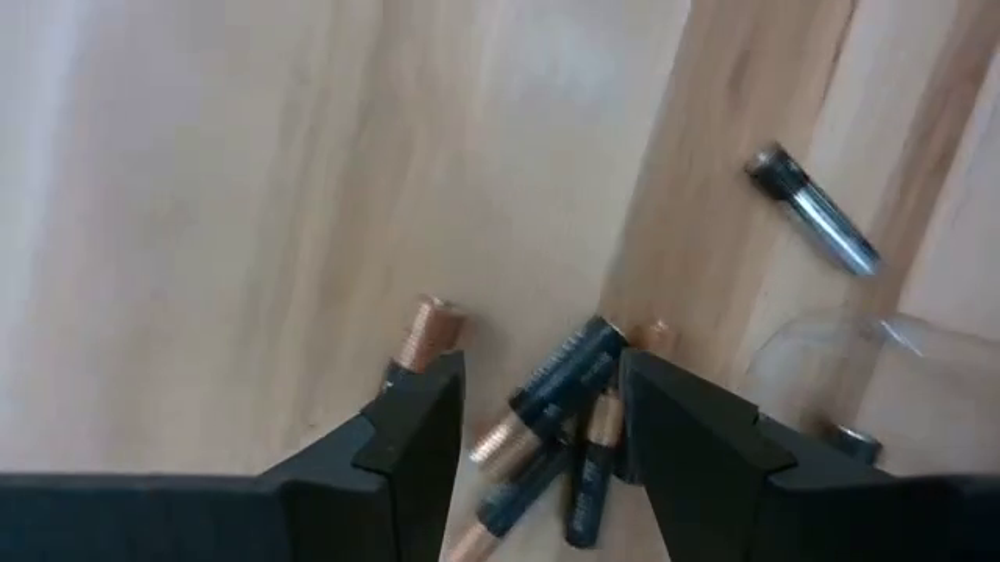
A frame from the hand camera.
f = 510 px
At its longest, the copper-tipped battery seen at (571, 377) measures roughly 2 in.
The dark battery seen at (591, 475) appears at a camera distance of 5 in.
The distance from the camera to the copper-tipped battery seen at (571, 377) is 5 in.
